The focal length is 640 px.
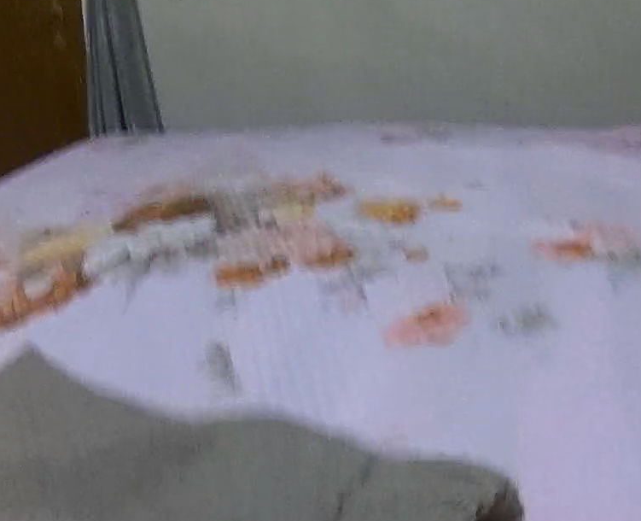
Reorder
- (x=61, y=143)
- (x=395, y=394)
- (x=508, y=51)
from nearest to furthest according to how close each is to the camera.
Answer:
(x=395, y=394)
(x=508, y=51)
(x=61, y=143)

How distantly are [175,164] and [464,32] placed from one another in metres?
1.169

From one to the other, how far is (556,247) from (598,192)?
0.217 m

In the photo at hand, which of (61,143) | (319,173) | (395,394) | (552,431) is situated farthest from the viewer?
(61,143)

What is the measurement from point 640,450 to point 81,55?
2249 mm

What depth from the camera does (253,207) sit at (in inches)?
28.36

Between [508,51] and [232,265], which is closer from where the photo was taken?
[232,265]

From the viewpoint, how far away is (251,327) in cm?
43.3

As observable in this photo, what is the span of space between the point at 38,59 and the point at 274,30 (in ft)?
2.983

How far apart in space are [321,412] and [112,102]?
6.247 feet

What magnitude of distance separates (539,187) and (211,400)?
53.7cm

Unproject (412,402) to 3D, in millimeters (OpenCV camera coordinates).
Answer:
(50, 77, 338)

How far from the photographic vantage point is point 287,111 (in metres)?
2.017

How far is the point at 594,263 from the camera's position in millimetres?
500

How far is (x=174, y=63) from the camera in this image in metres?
2.066

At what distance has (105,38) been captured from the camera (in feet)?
6.331

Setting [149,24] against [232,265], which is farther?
[149,24]

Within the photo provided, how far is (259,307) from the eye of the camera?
0.463 m

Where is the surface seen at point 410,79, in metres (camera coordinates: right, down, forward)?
(0.265, -0.565, 1.899)

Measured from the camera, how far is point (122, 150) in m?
1.194

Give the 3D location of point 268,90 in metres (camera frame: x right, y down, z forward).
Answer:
(-0.171, -0.558, 2.016)

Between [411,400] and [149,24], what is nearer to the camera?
[411,400]

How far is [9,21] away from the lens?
2.121 meters
